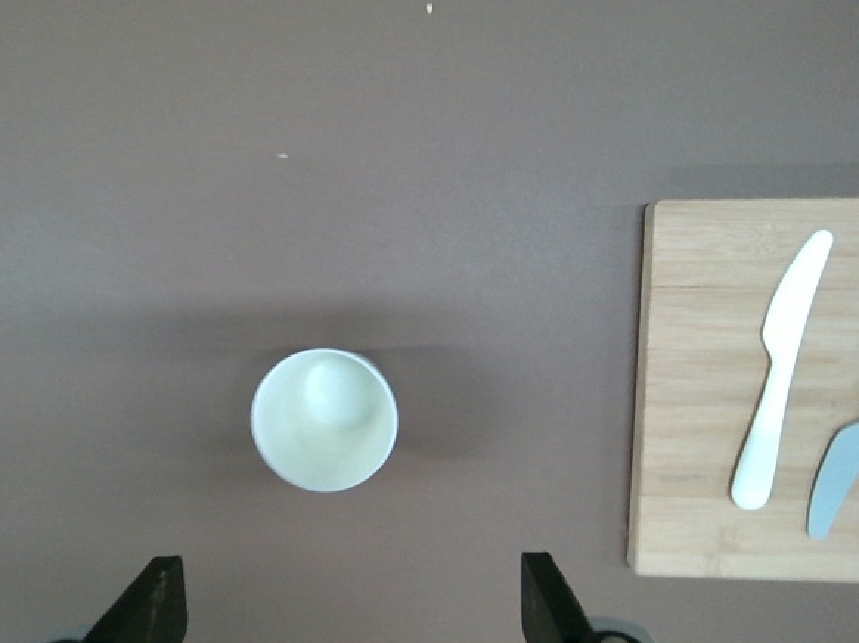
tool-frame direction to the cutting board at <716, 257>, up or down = up
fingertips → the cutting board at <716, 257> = 29.5 cm
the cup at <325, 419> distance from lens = 37.7 cm
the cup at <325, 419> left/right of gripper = left
